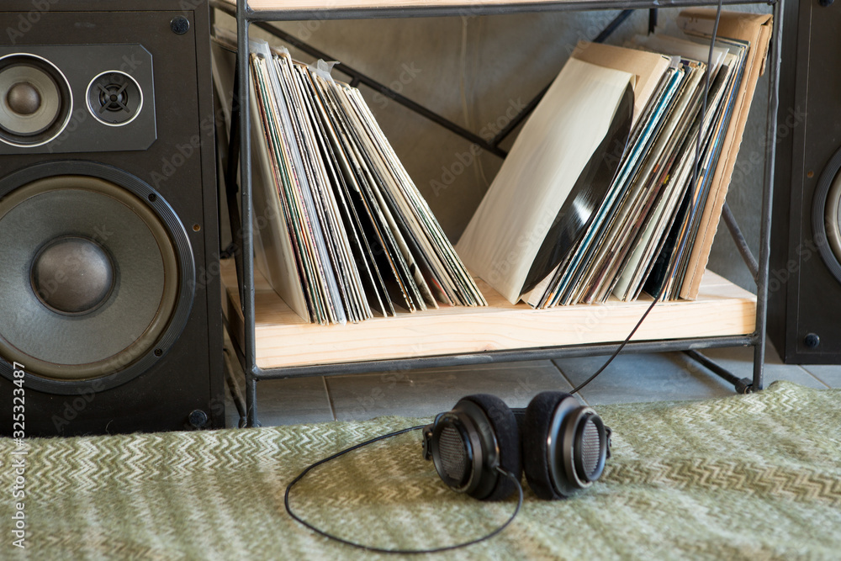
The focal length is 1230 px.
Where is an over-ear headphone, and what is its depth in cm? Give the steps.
Position in the image: (517, 446)
Endpoints: (423, 446), (610, 446)
Span in the image = 610 - 423 = 187 px
Actual span ≈ 17.6 cm
Distance = focal length × actual span / span in the image = 1230 × 17.6 / 187 = 115.8 cm
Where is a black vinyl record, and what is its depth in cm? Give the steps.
Position in the image: (584, 194)
Endpoints: (526, 292), (632, 88)
Span in the image = √((632 - 526)² + (292 - 88)²) = 230 px
Actual span ≈ 26.7 cm
Distance = focal length × actual span / span in the image = 1230 × 26.7 / 230 = 142.8 cm
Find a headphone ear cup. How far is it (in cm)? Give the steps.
Position in the image: (540, 442)
Endpoints: (537, 496), (542, 392)
Span in the image = √((542 - 537)² + (496 - 392)²) = 104 px
Actual span ≈ 9.8 cm
Distance = focal length × actual span / span in the image = 1230 × 9.8 / 104 = 115.9 cm
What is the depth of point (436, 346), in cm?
142.6
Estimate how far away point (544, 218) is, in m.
1.48
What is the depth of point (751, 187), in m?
1.84
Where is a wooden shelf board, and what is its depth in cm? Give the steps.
Position in the image: (478, 325)
Endpoints: (235, 334), (752, 317)
Span in the image = √((752 - 235)² + (334 - 317)²) = 517 px
Actual span ≈ 60.7 cm
Distance = focal length × actual span / span in the image = 1230 × 60.7 / 517 = 144.4 cm
